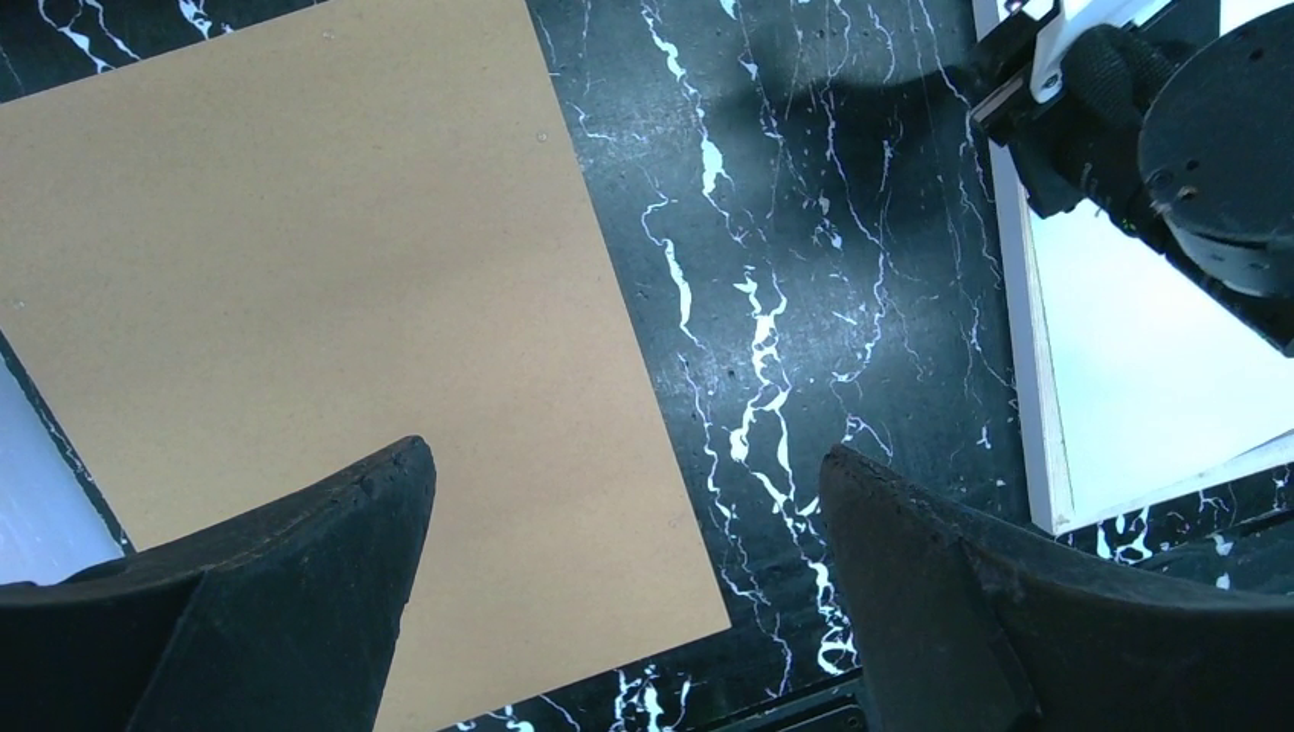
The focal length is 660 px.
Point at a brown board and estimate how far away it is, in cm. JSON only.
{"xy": [307, 278], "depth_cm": 34.5}
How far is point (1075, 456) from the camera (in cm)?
42.5
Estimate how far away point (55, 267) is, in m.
0.329
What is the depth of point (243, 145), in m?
0.325
